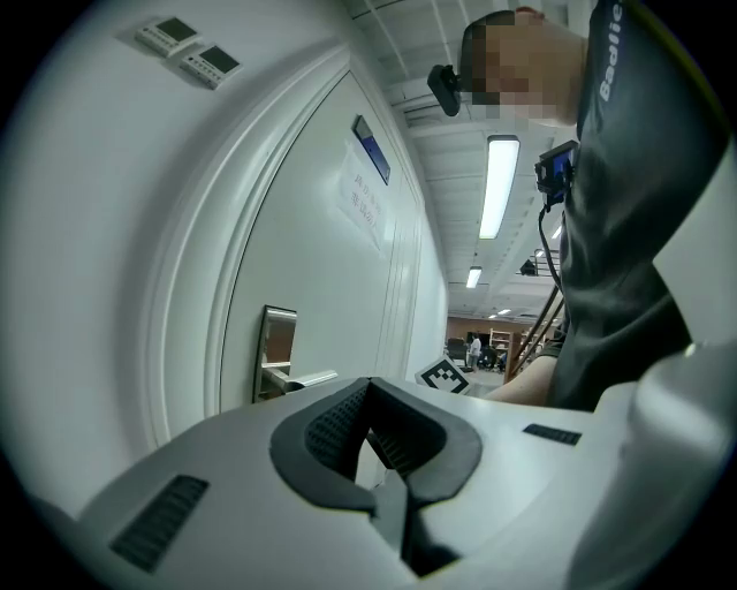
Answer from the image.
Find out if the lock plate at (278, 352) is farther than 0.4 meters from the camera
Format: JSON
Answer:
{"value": false}
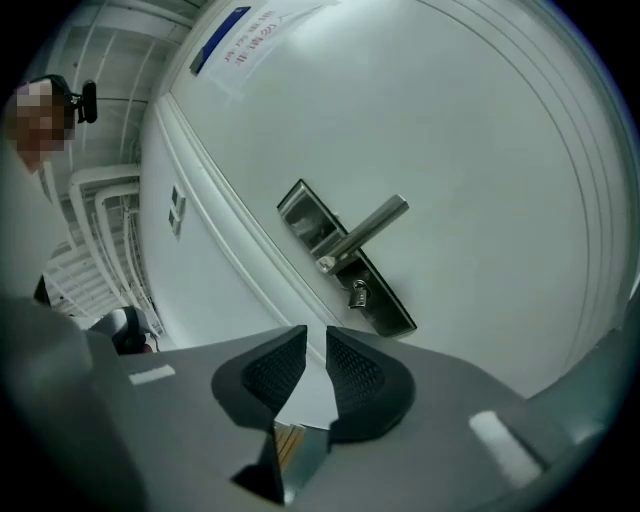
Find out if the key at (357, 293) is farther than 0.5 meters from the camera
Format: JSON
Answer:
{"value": false}
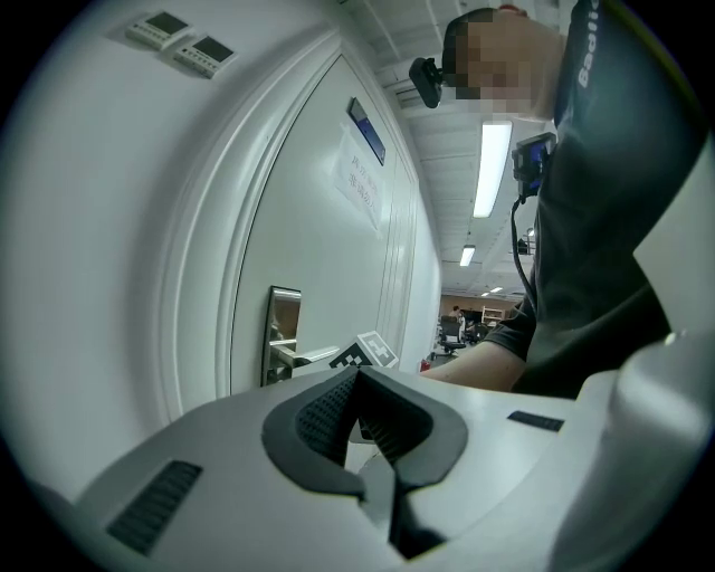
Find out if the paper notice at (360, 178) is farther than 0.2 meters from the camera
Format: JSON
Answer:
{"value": true}
